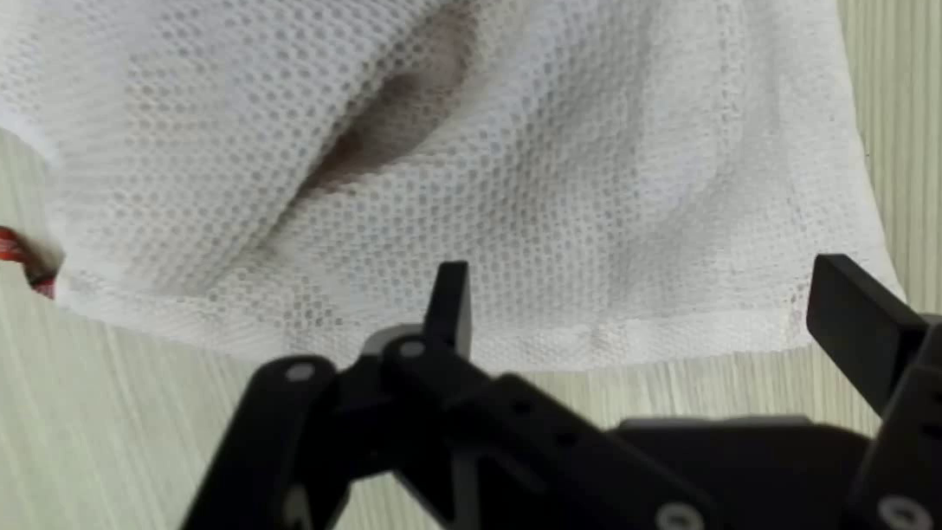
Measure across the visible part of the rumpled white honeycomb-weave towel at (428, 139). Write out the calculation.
Physical size ≈ 32.9 cm
Opposite edges: (21, 139), (859, 139)
Size in pixels = 859 − 21 = 838 px
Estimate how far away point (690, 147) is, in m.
0.24
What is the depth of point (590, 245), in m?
0.25
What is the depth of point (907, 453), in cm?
7.9
